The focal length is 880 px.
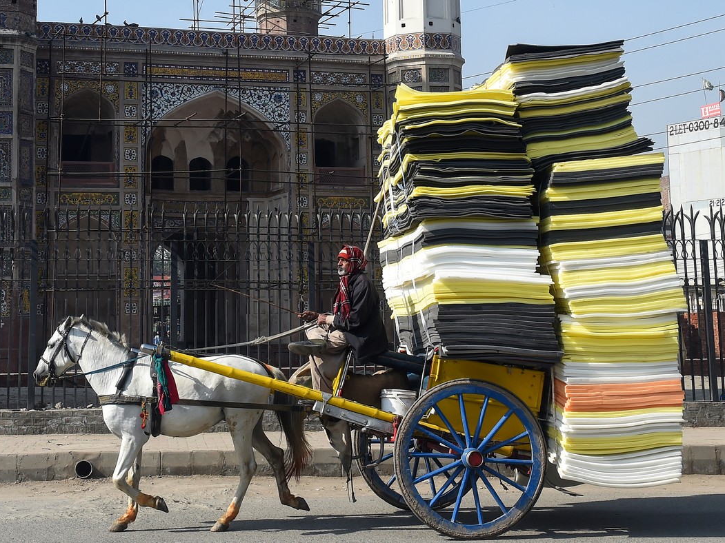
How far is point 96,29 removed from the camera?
19.5 m

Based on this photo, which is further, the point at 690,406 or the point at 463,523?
the point at 690,406

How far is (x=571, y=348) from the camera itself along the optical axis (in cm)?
547

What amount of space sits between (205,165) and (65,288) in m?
12.2

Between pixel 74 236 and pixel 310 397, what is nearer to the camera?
pixel 310 397

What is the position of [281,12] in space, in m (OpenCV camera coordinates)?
(-2.37, -7.64, 25.89)

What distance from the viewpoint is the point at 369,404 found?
20.2 ft

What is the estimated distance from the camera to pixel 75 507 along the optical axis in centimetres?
691

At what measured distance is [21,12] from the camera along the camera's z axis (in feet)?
60.4

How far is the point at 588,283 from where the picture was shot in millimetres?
5461

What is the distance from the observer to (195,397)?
618 centimetres

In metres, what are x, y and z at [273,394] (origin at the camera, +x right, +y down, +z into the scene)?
(-0.66, 0.91, 6.51)

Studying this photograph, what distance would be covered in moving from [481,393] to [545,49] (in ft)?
7.53

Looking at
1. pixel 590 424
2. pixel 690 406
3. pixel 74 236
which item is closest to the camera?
pixel 590 424

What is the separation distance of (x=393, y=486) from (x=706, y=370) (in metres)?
12.9

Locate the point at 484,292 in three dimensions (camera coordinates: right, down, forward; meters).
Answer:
(0.76, 0.13, 5.44)

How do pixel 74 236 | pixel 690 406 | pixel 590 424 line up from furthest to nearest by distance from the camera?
1. pixel 74 236
2. pixel 690 406
3. pixel 590 424

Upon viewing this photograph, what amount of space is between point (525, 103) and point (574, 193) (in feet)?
2.27

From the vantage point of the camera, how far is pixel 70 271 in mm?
19716

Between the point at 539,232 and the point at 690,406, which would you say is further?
the point at 690,406

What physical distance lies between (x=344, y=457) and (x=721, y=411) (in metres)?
6.12

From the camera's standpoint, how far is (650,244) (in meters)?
5.56

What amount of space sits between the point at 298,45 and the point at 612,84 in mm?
15903
